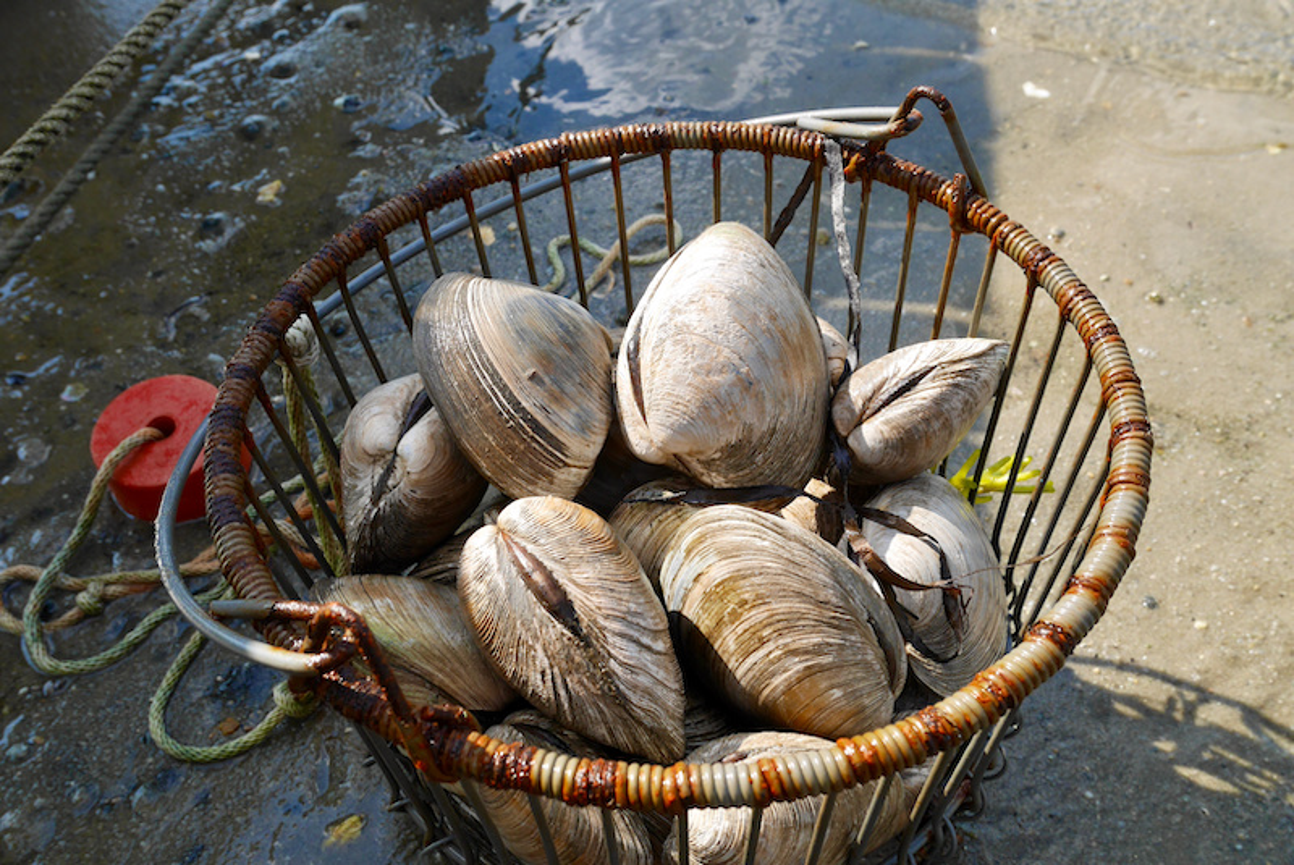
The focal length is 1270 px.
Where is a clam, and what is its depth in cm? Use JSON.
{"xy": [723, 366], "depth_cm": 48.0}
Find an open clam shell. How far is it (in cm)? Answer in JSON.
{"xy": [575, 626], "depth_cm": 42.4}
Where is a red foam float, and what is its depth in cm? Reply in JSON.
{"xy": [160, 455], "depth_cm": 65.8}
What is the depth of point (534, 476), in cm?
48.9
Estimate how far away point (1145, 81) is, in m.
0.905
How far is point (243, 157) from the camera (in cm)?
91.3
